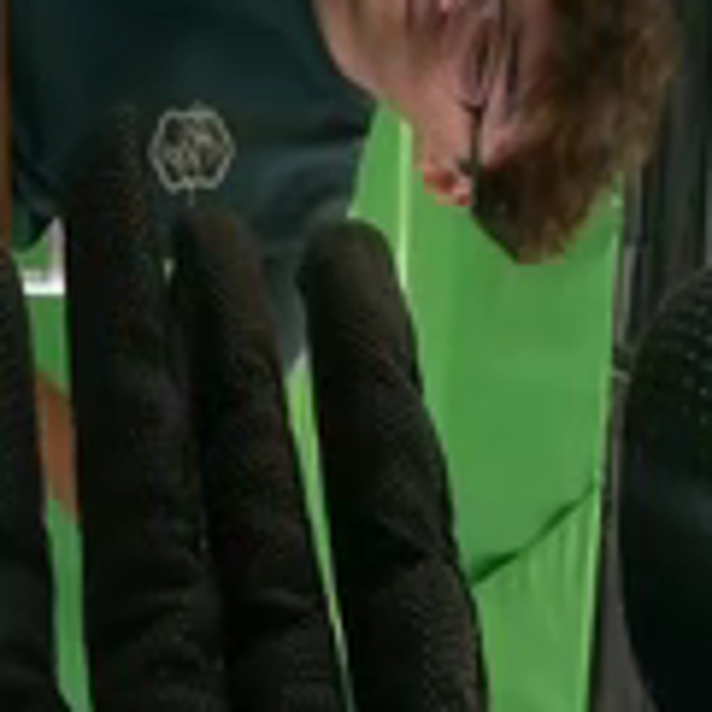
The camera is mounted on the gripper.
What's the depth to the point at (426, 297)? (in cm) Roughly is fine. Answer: That's 159 cm.
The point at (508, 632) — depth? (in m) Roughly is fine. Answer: The camera is 1.57 m from the point at (508, 632).
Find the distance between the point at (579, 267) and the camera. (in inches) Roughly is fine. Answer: The depth is 65 in.
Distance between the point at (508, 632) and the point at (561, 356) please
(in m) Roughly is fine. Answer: I get 0.38 m.
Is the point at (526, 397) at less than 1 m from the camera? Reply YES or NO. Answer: NO
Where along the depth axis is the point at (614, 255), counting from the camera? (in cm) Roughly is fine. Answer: The camera is 167 cm from the point at (614, 255).
